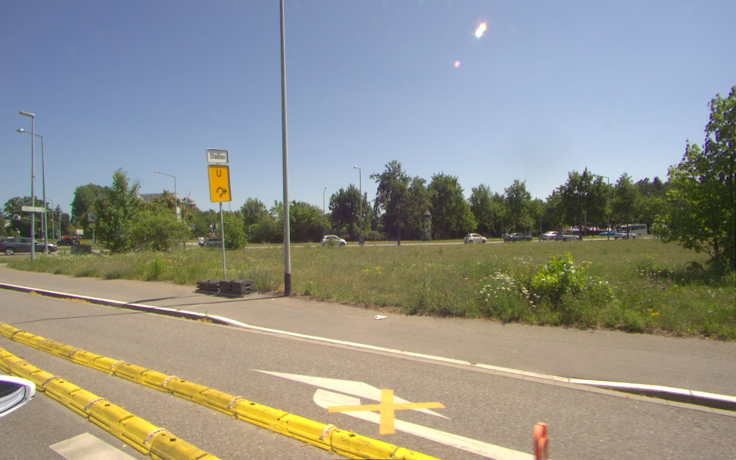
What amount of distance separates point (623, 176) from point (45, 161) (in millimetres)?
73136

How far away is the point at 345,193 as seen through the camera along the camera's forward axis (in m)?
70.6

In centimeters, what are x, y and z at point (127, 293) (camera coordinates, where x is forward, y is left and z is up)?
(991, 635, -142)

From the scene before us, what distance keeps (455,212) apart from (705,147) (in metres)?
67.5

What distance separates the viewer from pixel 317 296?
28.5 ft

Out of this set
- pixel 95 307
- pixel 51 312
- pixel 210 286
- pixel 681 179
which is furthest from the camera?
pixel 681 179

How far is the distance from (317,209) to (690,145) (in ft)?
227

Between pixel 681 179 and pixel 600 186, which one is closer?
pixel 681 179

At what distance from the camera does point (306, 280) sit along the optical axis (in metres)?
11.2

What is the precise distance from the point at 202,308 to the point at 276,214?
222ft

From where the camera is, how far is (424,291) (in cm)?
838

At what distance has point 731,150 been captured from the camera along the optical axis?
33.5 feet

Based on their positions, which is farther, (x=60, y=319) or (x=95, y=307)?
(x=95, y=307)

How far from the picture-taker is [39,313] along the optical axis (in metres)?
7.80

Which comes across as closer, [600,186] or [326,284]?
[326,284]

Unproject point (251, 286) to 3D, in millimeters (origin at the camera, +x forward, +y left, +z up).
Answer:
(9249, 2872, -1164)

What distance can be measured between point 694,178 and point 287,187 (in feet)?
38.3

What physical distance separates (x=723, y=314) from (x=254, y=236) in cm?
7571

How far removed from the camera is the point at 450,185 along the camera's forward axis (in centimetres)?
7513

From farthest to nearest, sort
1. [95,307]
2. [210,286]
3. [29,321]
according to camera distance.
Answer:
1. [210,286]
2. [95,307]
3. [29,321]

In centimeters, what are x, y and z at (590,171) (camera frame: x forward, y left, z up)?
(5486, -3236, 921)

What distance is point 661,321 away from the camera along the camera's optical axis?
5689 mm

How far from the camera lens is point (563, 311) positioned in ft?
20.8
